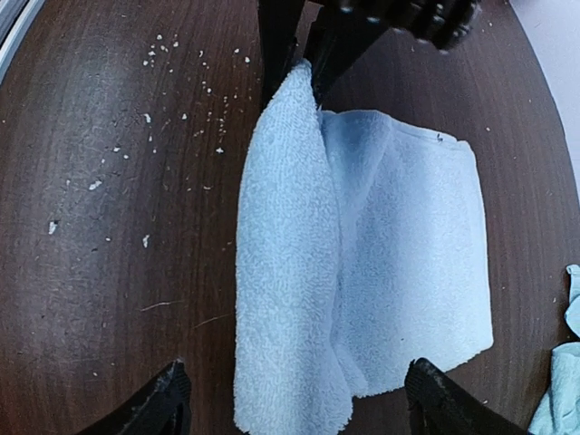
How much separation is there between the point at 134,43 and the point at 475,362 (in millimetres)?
345

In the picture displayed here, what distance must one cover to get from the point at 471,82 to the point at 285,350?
32.6cm

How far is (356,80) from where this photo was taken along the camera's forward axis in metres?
0.21

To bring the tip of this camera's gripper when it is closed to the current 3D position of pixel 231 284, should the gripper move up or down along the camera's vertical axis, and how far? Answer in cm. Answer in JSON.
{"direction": "up", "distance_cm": 1.9}

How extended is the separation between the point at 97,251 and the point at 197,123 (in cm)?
8.8

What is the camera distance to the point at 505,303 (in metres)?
0.23

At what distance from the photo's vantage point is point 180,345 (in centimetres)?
13.8

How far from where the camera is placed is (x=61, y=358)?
0.371 ft

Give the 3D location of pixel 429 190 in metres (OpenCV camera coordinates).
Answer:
(0.099, -0.018, 0.211)

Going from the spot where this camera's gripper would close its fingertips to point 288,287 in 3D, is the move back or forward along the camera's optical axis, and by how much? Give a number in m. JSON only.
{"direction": "forward", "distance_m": 0.018}

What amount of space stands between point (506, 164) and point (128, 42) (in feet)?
1.16

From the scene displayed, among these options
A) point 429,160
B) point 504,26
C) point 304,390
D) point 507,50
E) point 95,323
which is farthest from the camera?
point 504,26

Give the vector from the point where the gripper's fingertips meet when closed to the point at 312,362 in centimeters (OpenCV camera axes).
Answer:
(0.5, 0.1, 1.5)

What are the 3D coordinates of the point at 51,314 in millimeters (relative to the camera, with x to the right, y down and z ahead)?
(-123, 50, 116)

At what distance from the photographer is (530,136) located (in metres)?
0.31

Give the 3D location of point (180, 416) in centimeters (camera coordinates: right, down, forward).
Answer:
(-3.7, 6.5, 8.1)

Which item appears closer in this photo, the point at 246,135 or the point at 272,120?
the point at 272,120

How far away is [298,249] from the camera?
11.4cm

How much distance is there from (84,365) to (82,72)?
0.545ft

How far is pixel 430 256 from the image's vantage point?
201mm

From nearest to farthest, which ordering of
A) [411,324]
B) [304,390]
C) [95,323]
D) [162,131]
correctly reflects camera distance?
[304,390] → [95,323] → [162,131] → [411,324]

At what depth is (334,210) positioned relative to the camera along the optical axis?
0.414 feet

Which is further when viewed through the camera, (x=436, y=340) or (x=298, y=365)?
(x=436, y=340)

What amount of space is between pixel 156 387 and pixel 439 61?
1.094 ft

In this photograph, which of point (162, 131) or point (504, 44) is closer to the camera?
point (162, 131)

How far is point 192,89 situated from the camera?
0.542 feet

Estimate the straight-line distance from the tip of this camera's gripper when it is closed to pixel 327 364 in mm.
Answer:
25
